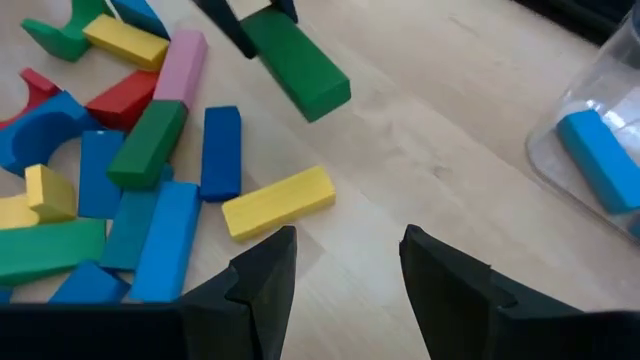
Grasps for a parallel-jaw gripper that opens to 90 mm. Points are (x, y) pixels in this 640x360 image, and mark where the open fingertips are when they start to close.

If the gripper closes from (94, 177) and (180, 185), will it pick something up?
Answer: Yes

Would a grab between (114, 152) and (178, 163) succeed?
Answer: Yes

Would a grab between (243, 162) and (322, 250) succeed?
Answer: No

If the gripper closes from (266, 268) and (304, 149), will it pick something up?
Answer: Yes

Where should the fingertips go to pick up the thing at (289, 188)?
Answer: [[268, 177], [294, 236]]

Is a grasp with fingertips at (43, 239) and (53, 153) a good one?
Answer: Yes

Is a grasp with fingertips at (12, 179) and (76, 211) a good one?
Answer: No

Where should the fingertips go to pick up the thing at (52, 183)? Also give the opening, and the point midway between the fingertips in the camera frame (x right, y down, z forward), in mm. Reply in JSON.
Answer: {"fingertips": [[23, 201], [75, 186]], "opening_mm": 32, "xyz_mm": [-177, 8, 209]}

